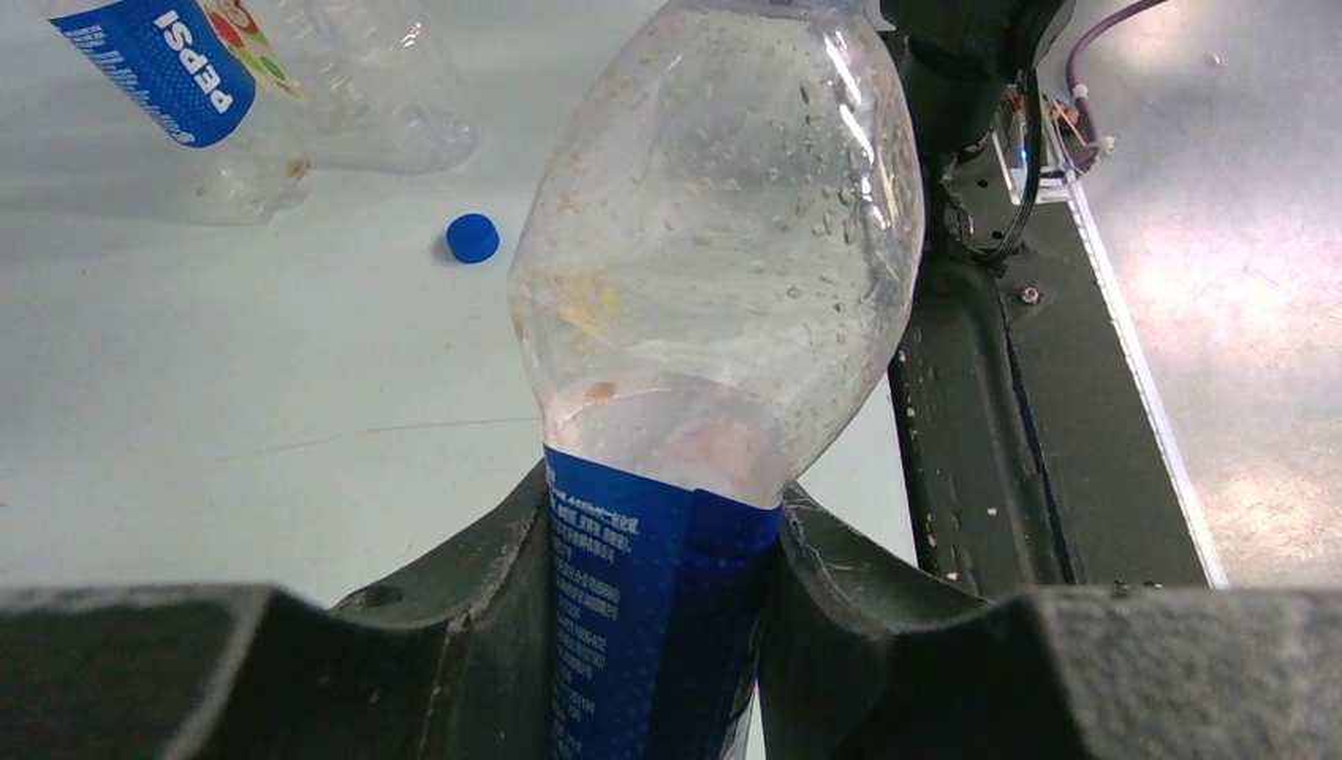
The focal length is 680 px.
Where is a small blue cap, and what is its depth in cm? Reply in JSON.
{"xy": [472, 233], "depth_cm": 40.9}
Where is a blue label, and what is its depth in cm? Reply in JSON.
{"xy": [659, 547], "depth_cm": 9.6}
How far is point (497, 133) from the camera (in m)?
0.464
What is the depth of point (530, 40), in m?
0.512
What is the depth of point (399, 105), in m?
0.413
